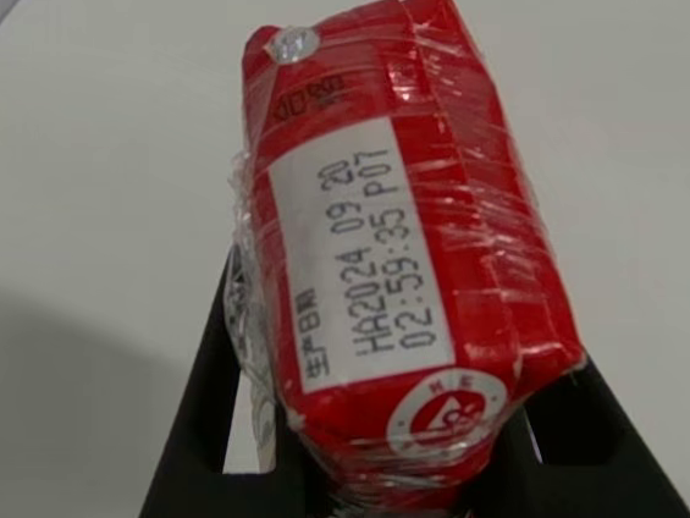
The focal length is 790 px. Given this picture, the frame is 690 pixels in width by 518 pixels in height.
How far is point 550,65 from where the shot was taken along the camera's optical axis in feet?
1.08

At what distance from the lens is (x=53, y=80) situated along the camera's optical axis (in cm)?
32.6

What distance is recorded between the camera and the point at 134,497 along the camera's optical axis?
248mm

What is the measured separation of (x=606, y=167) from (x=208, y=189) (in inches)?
6.03

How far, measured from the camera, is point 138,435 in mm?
257

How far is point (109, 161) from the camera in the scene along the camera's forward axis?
307 mm

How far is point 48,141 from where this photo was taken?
0.31 metres

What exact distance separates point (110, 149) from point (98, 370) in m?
0.09

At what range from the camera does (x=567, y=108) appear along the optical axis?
1.048ft

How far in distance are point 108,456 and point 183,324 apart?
51 millimetres

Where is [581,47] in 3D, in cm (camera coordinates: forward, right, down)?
(33.4, 9.9, -8.9)

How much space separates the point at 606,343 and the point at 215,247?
0.14 metres

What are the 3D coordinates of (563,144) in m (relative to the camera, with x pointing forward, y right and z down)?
(0.311, 0.085, -0.045)

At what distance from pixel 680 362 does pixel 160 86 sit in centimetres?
22.5

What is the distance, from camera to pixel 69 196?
0.983ft

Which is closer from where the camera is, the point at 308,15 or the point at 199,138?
the point at 199,138

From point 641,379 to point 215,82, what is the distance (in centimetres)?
19.9

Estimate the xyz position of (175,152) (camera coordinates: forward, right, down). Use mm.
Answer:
(309, -67, -42)

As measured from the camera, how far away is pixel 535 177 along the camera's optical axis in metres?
0.30
